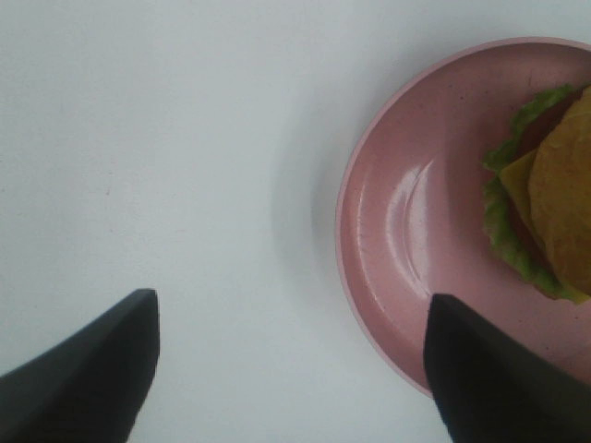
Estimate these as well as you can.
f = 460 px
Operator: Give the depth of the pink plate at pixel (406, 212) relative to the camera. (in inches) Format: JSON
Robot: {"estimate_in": 10.3}
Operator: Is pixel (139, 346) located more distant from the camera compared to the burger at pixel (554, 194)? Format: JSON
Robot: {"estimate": false}
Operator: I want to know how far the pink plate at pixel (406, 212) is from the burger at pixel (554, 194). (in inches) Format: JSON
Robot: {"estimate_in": 3.3}
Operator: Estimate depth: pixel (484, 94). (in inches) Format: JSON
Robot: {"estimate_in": 9.8}
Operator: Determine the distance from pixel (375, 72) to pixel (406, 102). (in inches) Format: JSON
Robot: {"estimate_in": 1.3}
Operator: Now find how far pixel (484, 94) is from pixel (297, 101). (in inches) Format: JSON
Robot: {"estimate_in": 3.9}
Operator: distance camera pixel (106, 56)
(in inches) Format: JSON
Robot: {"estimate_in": 10.0}
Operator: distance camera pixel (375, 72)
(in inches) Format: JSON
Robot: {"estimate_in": 10.2}
